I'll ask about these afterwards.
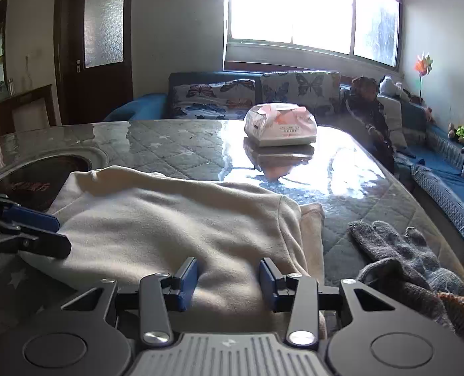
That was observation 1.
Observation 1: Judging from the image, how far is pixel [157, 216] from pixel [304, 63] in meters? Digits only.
2.61
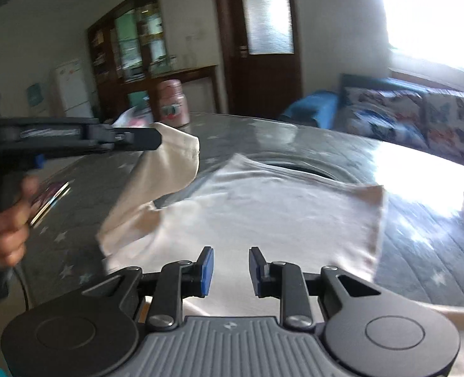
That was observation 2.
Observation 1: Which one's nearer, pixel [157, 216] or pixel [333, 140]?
pixel [157, 216]
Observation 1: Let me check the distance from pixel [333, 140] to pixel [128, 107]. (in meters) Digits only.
1.24
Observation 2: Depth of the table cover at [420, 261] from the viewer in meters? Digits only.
0.20
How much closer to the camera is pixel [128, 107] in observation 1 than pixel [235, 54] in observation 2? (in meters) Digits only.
0.95
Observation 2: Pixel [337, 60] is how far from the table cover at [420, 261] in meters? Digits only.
1.91
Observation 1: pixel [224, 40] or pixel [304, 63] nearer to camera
pixel [224, 40]
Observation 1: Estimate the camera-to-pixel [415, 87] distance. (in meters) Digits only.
1.98
